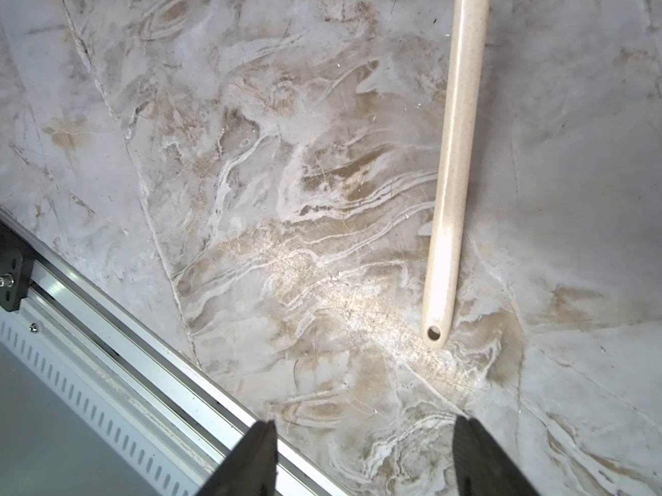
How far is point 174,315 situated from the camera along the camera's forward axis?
11.94 inches

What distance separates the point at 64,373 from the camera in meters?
0.369

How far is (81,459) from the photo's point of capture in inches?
14.89

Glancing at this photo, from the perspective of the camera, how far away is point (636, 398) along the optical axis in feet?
0.560

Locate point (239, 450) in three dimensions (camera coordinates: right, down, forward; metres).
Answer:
(-0.021, 0.044, 0.083)

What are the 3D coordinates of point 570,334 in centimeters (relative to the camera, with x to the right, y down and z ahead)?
(13.7, 4.6, 18.1)

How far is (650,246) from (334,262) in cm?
18.1

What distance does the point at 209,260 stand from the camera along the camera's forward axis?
0.922 feet

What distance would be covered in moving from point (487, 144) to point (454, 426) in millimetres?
164

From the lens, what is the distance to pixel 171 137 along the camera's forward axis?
0.282 meters

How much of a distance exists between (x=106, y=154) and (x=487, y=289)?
0.323 m

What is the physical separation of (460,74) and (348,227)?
10.9 cm

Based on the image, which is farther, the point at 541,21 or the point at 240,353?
the point at 240,353

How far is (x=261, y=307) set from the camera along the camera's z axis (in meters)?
0.266

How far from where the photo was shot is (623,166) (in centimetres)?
16.1

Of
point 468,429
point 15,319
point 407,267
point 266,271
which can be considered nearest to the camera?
point 468,429

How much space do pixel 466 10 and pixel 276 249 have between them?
0.584ft

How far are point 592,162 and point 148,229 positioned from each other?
32.2 cm

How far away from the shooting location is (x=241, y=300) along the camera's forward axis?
27.3cm

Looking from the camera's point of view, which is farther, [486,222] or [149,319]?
[149,319]

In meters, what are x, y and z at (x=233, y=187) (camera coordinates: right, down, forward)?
(-0.071, -0.042, 0.263)

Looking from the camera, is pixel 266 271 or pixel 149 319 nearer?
pixel 266 271

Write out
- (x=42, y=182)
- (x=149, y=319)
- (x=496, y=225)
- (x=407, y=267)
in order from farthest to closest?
(x=42, y=182) → (x=149, y=319) → (x=407, y=267) → (x=496, y=225)
